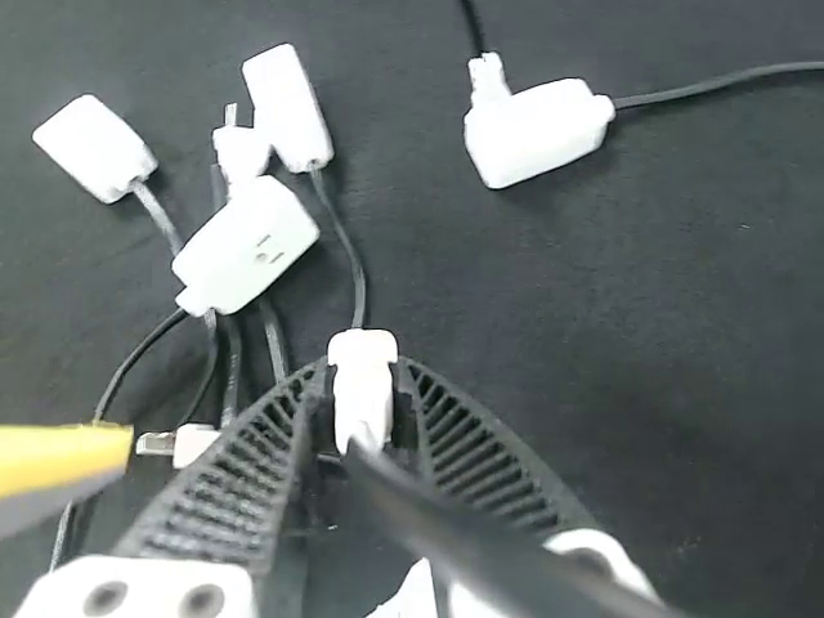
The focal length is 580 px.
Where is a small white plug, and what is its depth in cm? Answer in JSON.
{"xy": [287, 110], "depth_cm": 24.8}
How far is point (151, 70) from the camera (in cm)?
30.4
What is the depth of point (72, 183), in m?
0.282
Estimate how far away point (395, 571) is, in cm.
19.3
